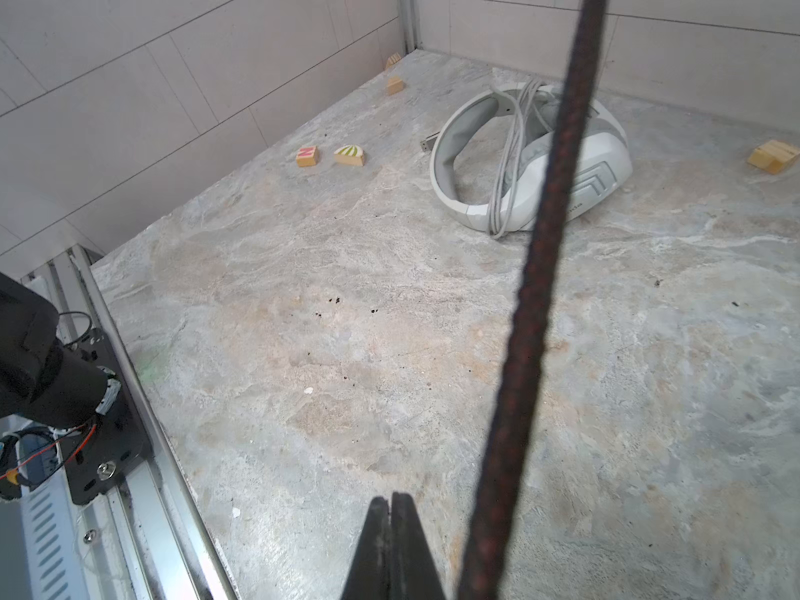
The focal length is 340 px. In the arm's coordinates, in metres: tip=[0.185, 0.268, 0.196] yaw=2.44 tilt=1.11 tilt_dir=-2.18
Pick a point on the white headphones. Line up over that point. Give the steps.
White headphones: pixel (603, 161)
Spot straight below the gripper: (435, 557)
Gap right in the image ≈ 0.176 m
Gap up in the image ≈ 0.263 m
Image right, in the arm's axes = (cos(yaw), sin(yaw)) = (cos(2.44), sin(2.44)) = (-0.764, 0.645)
Image up, in the arm's axes = (-sin(yaw), cos(yaw)) = (-0.645, -0.764)
Move = gap right · image right + gap up · image up = 0.176 · (-0.764, 0.645) + 0.263 · (-0.645, -0.764) = (-0.304, -0.087) m
Goal = tip + move = (0.185, 0.268) + (-0.304, -0.087) = (-0.119, 0.181) m
Distance to move = √((-0.304)² + (-0.087)²) = 0.316 m
Lined up before moving (within 0.02 m)? 0.316 ≥ 0.02, so no
